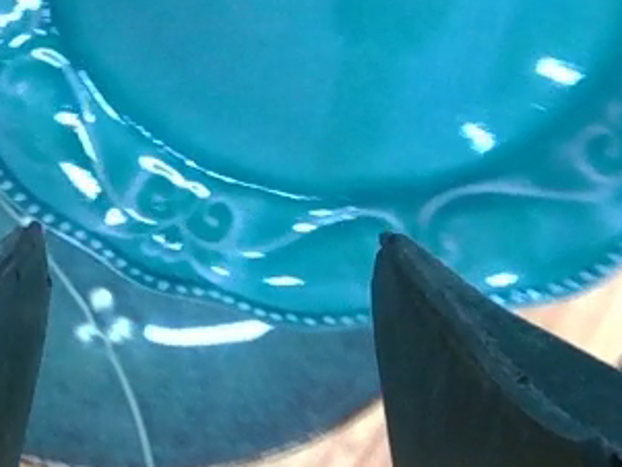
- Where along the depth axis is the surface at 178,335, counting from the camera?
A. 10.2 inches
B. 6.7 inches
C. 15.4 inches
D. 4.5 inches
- A
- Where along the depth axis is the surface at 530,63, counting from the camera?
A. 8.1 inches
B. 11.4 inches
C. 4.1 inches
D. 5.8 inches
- A
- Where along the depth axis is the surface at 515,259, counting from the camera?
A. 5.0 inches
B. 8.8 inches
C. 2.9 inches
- B
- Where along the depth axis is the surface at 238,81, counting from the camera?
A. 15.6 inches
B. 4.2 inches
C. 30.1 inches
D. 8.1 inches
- D
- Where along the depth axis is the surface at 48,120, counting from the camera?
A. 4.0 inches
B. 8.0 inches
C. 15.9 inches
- B
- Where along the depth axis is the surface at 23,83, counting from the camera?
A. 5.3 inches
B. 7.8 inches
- B
